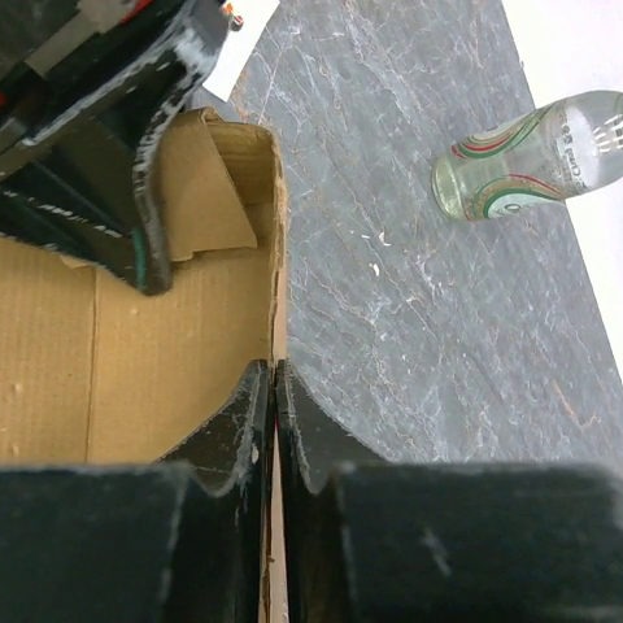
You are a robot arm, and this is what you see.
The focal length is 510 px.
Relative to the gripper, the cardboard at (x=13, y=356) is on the left.
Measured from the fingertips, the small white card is twenty-one centimetres away.
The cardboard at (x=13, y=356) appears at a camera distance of eighteen centimetres.
